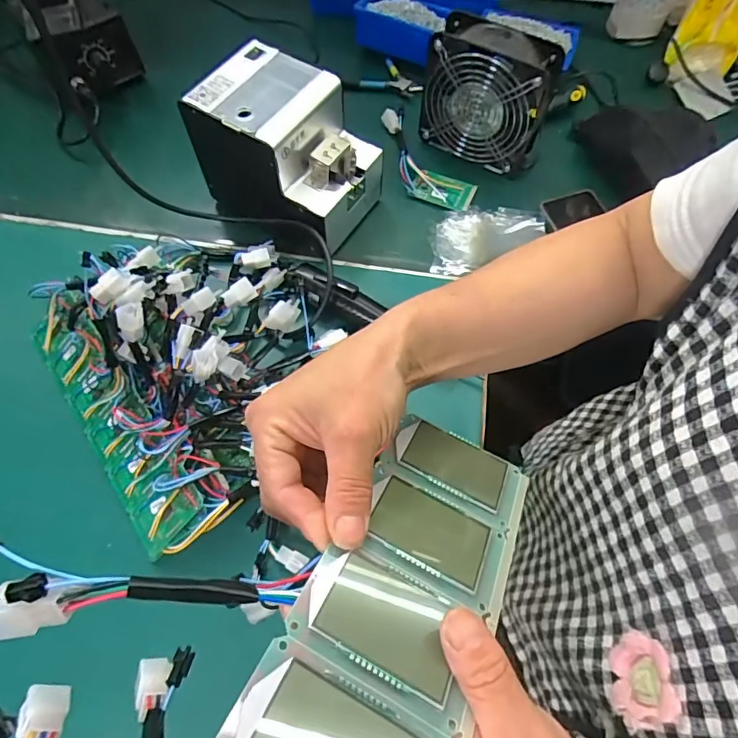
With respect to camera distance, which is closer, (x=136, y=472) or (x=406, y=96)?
(x=136, y=472)

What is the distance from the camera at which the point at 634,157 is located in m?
0.570

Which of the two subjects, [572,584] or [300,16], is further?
[300,16]

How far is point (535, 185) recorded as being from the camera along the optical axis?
0.624 meters

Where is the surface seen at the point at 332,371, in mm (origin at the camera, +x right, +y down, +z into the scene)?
(-17, 1, 224)

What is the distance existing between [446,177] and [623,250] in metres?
0.395

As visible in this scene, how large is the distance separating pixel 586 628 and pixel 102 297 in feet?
1.431

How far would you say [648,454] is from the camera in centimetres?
22.0

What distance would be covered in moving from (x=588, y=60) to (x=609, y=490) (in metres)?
0.773

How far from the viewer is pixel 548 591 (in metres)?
0.310

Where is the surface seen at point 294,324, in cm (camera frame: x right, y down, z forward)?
(-8.1, -4.9, 52.9)

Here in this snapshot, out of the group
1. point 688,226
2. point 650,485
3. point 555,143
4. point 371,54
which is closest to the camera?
point 650,485

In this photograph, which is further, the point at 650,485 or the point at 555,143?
the point at 555,143

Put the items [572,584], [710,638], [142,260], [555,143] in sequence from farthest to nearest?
[555,143], [142,260], [572,584], [710,638]

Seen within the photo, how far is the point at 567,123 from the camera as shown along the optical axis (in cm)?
70.0

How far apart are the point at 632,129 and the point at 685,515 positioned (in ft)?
1.823

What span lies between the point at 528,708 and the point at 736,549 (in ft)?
0.313

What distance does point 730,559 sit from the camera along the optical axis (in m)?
0.179

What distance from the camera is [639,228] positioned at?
291 millimetres

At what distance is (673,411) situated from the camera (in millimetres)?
213

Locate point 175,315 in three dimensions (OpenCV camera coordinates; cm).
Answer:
(-17.8, -4.9, 44.3)

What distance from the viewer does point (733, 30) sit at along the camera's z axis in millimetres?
702

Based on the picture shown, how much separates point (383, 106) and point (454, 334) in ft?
1.886
